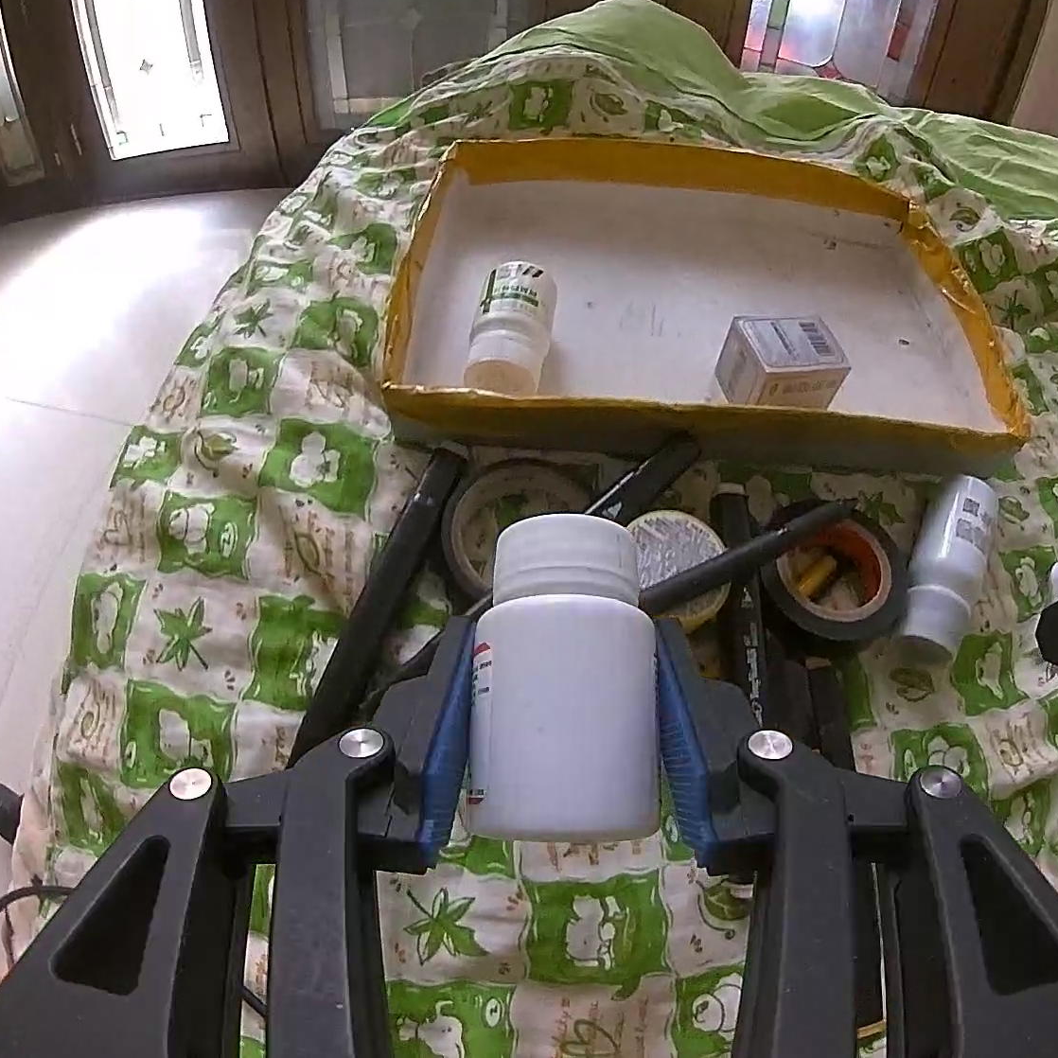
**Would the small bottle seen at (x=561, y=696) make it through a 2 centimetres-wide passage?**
nope

